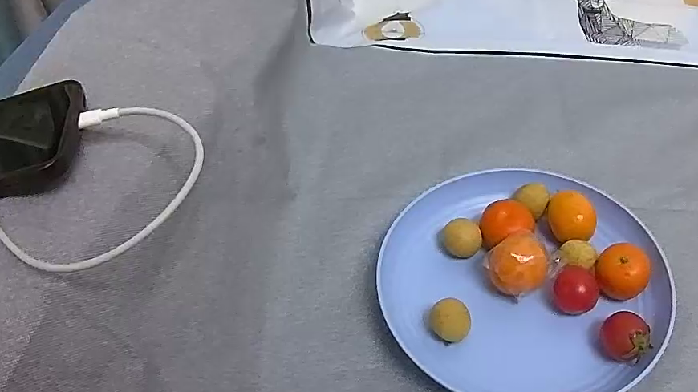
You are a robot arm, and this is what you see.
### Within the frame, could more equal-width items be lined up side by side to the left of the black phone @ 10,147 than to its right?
No

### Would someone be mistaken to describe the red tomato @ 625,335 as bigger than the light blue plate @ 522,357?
Yes

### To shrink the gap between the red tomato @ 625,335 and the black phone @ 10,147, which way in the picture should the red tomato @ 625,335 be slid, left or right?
Left

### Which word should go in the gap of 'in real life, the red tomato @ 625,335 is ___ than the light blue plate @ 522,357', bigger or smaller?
Smaller

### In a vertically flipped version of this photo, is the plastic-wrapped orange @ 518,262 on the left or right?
Right

